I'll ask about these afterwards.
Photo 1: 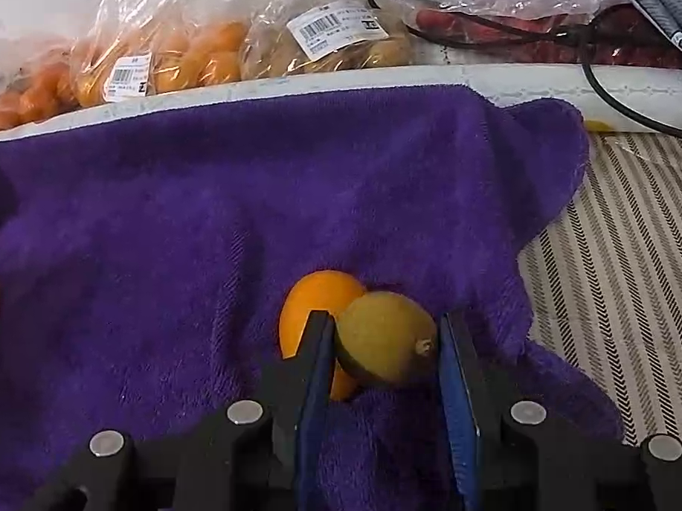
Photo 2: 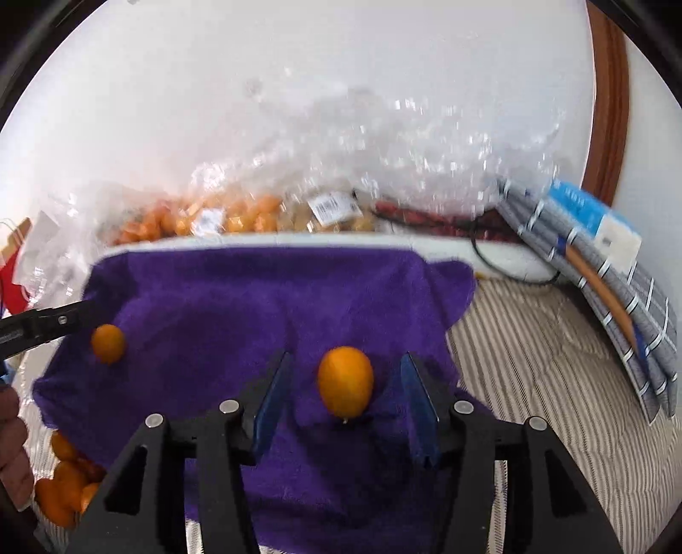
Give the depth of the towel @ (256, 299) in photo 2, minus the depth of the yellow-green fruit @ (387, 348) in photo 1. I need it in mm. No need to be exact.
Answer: 111 millimeters.
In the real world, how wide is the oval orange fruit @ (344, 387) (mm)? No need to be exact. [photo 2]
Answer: 32 millimeters.
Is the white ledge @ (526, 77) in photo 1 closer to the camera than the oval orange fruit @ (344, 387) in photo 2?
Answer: No.
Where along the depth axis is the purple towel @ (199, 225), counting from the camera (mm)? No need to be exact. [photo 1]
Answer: 201 millimeters.
